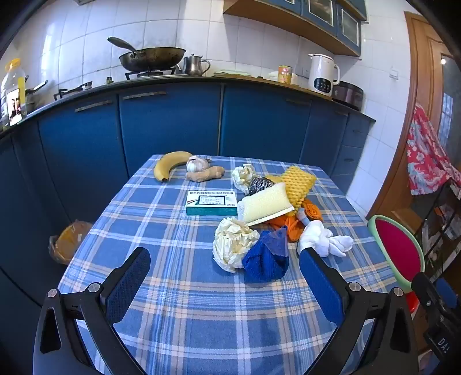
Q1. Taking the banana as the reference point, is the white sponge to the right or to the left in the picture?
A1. right

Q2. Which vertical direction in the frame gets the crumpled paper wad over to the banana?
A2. up

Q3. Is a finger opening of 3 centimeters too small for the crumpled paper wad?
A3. yes

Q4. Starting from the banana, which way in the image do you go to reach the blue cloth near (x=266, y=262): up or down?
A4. down

